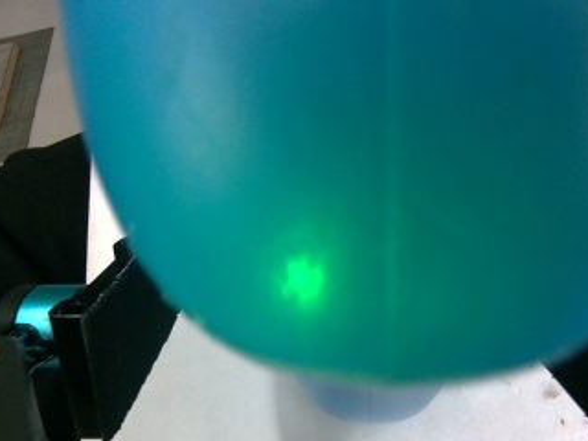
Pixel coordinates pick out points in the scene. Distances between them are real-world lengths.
Q: Judging from the image, how far is the point at column 76, row 241 from the point at column 101, row 204? No need to be exact. Don't use digits.
A: One hundred fifty millimetres
Q: Judging from the image, how far is the point at column 245, row 362 from the point at column 162, row 379? No need to be exact. Don't use digits.
A: Thirty-six millimetres
Q: Judging from the image, how far is the point at column 92, row 311 from the point at column 17, row 94? No need to be exact. Don't use digits.
A: One thousand six hundred forty-two millimetres
Q: Find the depth of the point at column 245, row 362. No need to be exact. Don't use digits.
A: One hundred sixty-seven millimetres
